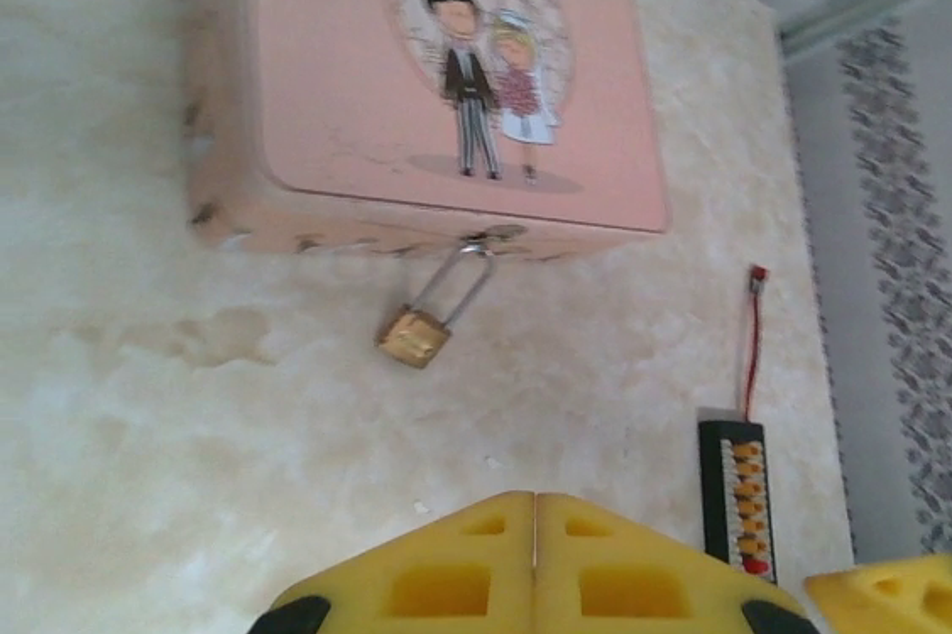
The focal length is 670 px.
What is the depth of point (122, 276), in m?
0.271
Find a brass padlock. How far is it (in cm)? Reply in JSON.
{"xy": [415, 333], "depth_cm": 33.7}
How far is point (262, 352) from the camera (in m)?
0.303
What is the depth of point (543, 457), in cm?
40.2
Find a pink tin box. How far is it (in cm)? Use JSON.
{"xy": [415, 76], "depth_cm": 28.6}
